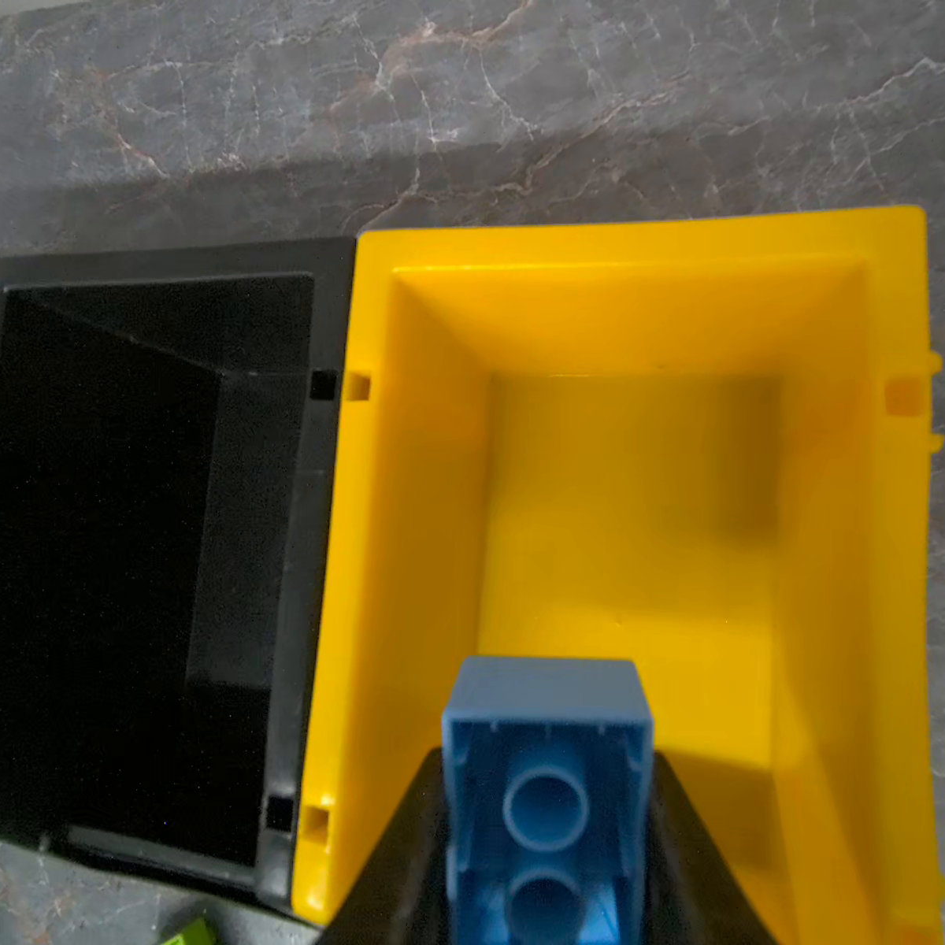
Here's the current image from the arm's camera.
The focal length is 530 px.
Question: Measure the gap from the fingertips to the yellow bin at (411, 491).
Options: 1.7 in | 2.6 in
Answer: 2.6 in

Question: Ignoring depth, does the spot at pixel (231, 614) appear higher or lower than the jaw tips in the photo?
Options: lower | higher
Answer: higher

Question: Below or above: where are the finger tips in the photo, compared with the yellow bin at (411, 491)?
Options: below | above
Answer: below

